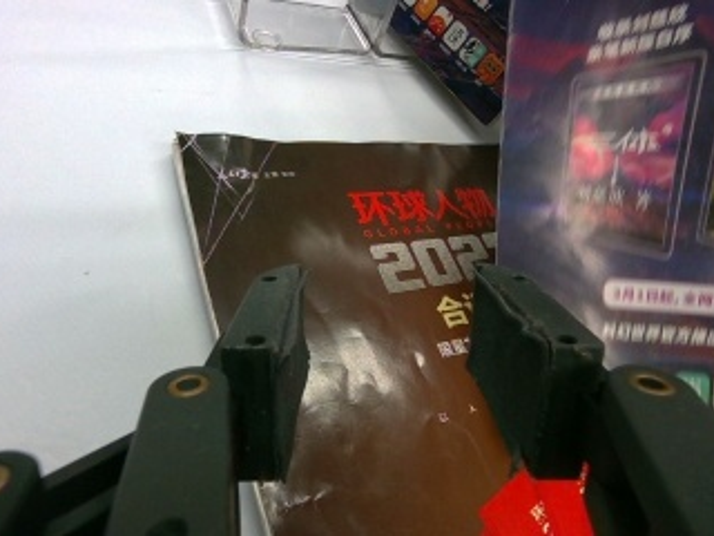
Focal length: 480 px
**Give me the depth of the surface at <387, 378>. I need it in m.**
0.163 m

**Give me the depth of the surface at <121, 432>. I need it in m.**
0.130 m

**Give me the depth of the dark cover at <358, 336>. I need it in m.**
0.168 m

